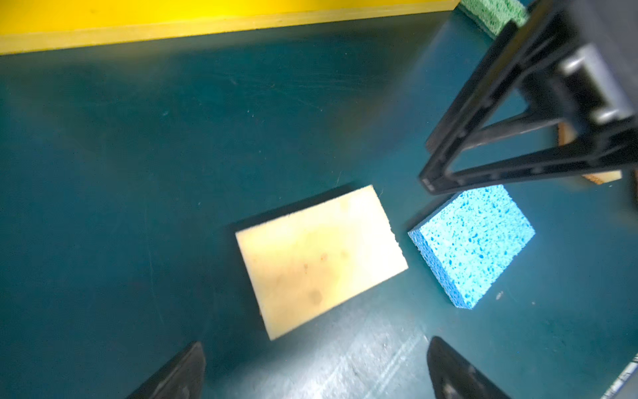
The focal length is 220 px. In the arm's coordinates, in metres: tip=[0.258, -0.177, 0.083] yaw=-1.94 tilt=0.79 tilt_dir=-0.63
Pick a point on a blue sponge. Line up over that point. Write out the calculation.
Blue sponge: at (473, 245)
Where the gripper would land: (292, 330)
Error right in the image: about 0.167 m
Error up in the image: about 0.057 m
Image right, in the arm's axes = (cos(yaw), sin(yaw)) = (cos(-1.94), sin(-1.94)) = (-0.361, -0.933)
Image up, in the arm's axes = (-sin(yaw), cos(yaw)) = (0.933, -0.361)
Move = error right * image right + error up * image up = 0.167 * (-0.361, -0.933) + 0.057 * (0.933, -0.361) = (-0.007, -0.176) m
Goal = tip + move = (0.258, -0.177) + (-0.007, -0.176) = (0.251, -0.353) m
Length of the move = sqrt((-0.007)^2 + (-0.176)^2) = 0.176 m
Lined up before the move (within 0.02 m)? 0.176 >= 0.02, so no
